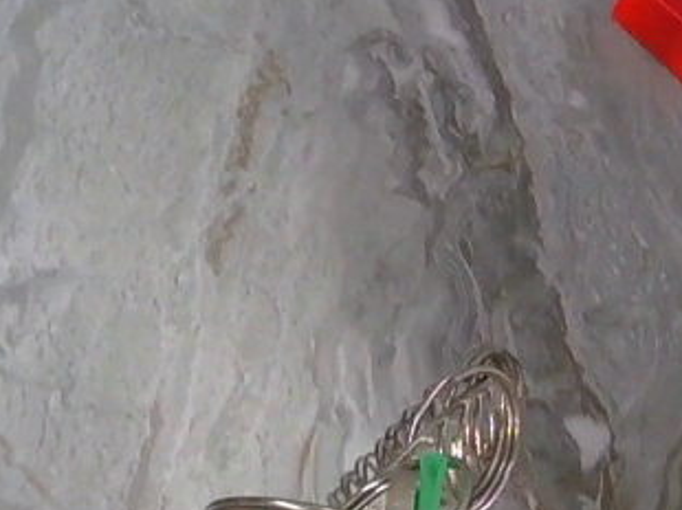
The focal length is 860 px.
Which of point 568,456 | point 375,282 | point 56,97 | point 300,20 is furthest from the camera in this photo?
point 300,20

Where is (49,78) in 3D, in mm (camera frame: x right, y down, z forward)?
(-130, -79, 392)

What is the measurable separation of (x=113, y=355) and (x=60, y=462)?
4.4 cm

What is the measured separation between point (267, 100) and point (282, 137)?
2.2cm

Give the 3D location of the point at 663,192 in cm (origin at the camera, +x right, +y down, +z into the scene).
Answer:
(15.6, -3.0, 40.7)

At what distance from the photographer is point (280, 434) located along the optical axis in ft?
1.06

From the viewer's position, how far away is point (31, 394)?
31.8cm

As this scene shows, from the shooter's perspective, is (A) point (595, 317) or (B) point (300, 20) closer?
(A) point (595, 317)

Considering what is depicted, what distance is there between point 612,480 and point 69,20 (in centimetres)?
31.7

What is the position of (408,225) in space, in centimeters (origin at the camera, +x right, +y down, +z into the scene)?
(3.0, -1.3, 37.7)

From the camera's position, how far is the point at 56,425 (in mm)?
313

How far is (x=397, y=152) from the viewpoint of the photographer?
1.305 feet

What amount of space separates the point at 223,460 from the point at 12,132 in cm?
17.1

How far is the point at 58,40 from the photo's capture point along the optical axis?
1.326 ft

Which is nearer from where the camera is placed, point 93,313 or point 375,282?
point 93,313

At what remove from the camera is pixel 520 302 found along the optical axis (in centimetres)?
36.5

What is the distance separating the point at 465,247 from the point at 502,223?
2.3 cm

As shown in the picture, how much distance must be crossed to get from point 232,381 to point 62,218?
0.325 ft

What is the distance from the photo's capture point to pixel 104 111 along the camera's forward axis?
387 mm

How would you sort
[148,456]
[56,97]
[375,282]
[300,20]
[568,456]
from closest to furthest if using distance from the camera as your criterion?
[148,456] < [568,456] < [375,282] < [56,97] < [300,20]

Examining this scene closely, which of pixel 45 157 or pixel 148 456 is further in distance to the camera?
pixel 45 157

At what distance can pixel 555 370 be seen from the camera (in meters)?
0.35

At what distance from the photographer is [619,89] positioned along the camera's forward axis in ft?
1.44
